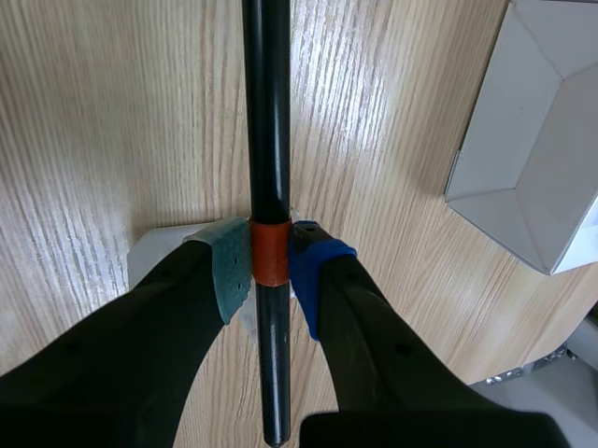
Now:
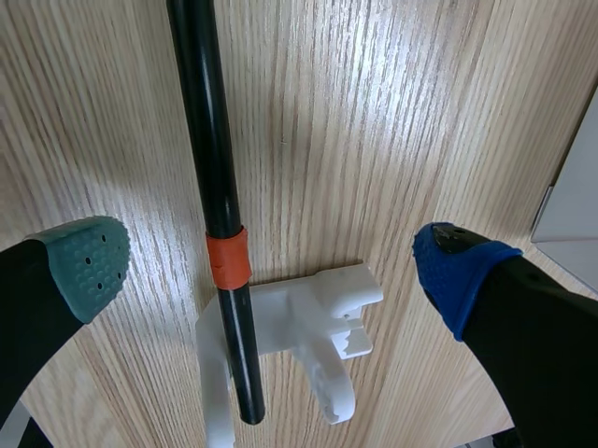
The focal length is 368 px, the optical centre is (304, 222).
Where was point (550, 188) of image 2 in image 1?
[458, 152]
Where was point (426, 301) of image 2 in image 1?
hidden
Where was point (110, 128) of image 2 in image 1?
[43, 44]
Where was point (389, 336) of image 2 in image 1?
hidden
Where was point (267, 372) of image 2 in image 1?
hidden
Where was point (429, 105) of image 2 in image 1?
[347, 59]
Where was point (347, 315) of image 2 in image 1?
hidden
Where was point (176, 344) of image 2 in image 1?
[108, 285]
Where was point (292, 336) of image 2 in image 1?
hidden
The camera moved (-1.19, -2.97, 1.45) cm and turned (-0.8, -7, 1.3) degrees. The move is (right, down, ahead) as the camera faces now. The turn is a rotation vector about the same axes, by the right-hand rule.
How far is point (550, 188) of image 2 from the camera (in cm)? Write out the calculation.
In image 1: (458, 152)
Lens distortion: small
Corrected for the turn = (458, 152) rotated by (0.8, 7, -1.3) degrees = (513, 138)
Shift in y = 138 - 188 = -50 px
Pixels from centre = 138 - 222 = -84 px
Depth = (focal length * move down - pixels from centre * move ahead) / shift = (368 * (-2.97) - (-84) * 1.45) / (-50) = (-1092.96 - (-121.8)) / (-50) = -971.16 / (-50) = 19.4 cm
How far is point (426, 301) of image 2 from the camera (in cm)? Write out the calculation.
In image 1: hidden, so can't triangulate
Estimated depth: about 21.9 cm
